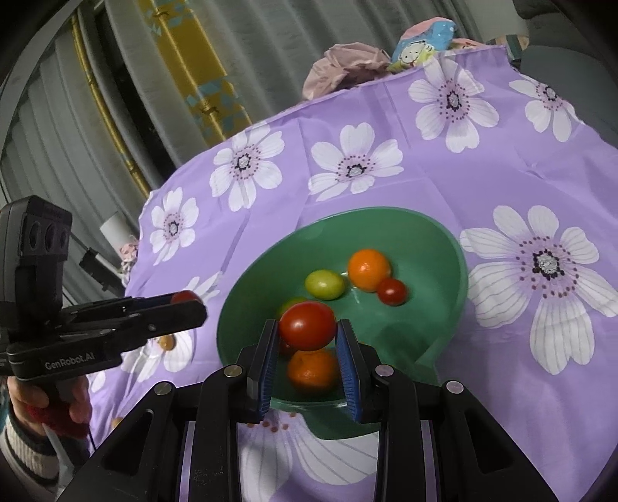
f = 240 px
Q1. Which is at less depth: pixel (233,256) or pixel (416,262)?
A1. pixel (416,262)

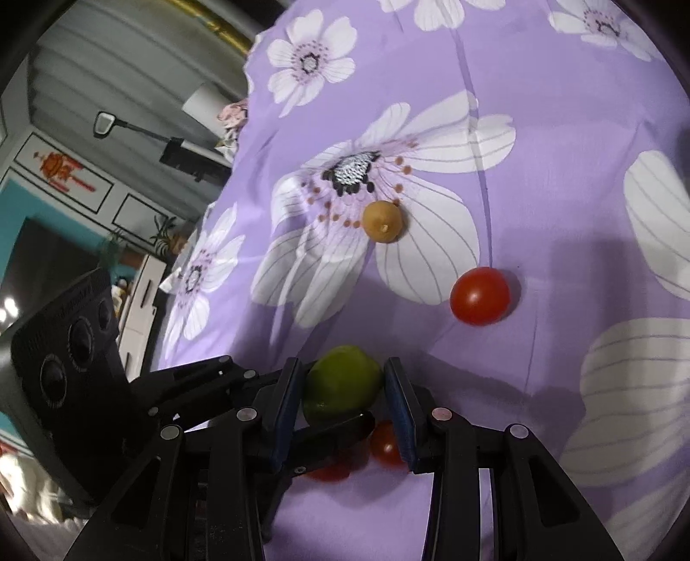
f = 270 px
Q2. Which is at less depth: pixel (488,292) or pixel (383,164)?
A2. pixel (488,292)

